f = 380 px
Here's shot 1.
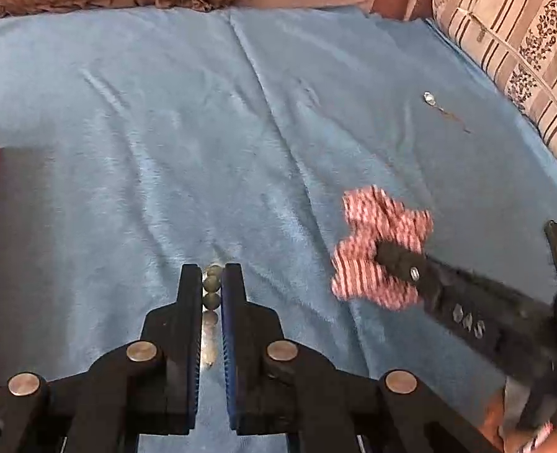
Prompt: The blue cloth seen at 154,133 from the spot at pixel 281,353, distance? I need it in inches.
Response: 11 inches.

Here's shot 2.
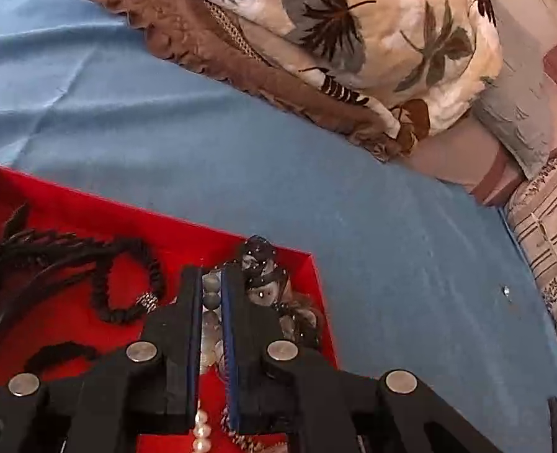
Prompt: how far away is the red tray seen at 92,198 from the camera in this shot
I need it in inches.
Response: 8 inches.

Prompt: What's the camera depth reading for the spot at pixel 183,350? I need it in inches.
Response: 3 inches.

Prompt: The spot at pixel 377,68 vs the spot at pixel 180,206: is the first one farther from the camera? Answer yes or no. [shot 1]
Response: Yes.

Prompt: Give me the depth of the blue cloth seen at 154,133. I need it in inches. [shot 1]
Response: 12 inches.

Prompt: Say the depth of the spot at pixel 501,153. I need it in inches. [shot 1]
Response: 18 inches.

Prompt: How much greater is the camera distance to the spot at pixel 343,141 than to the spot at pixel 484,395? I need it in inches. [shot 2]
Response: 6 inches.

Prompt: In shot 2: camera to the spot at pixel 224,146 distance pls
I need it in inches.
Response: 14 inches.

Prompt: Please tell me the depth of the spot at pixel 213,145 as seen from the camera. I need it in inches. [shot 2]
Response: 14 inches.

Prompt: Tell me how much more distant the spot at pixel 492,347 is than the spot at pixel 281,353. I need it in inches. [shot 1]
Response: 2 inches.

